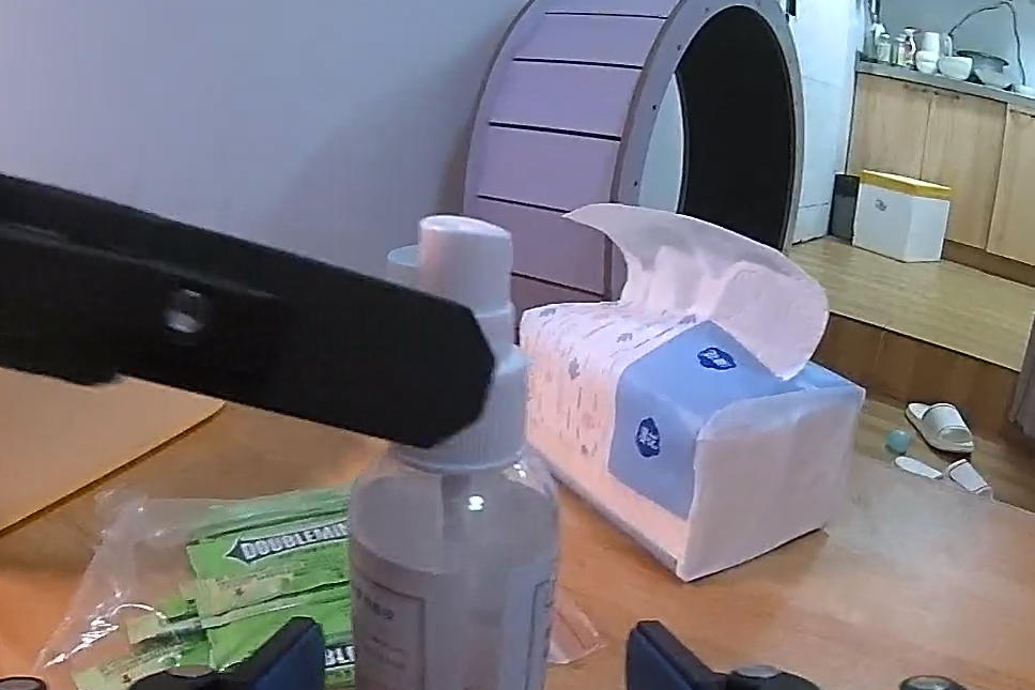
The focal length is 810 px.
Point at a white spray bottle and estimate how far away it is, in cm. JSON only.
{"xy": [456, 527], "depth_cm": 10.6}
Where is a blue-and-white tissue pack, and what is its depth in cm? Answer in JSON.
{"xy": [681, 407], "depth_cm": 24.0}
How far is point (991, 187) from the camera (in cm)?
233.9
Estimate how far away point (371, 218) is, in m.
1.089
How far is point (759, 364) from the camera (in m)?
0.254
